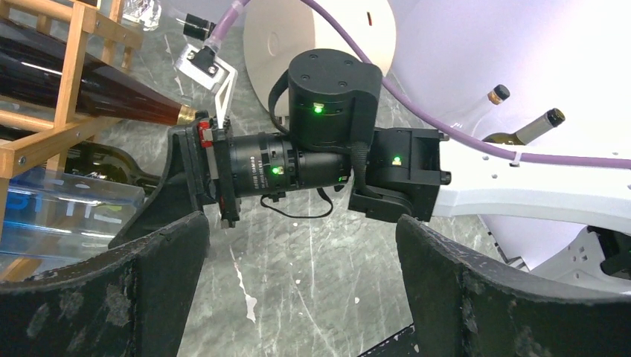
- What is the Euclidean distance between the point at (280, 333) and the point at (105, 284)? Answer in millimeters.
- Roughly 421 mm.
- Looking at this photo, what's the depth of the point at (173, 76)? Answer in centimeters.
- Approximately 58.0 cm.
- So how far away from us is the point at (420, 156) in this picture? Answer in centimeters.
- 27.3 cm or so.
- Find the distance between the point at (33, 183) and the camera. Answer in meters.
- Its depth is about 0.266 m.
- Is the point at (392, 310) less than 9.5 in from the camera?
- No
